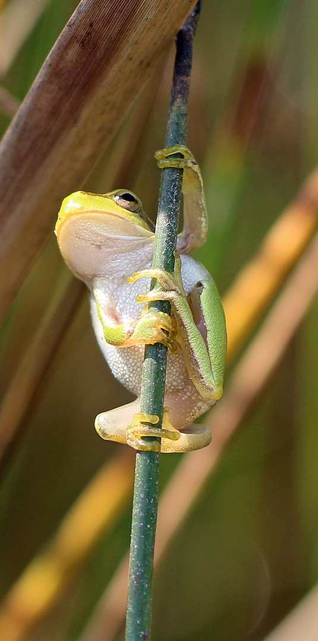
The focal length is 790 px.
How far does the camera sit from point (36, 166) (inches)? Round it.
4
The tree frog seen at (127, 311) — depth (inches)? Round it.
4
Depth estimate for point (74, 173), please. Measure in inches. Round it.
5
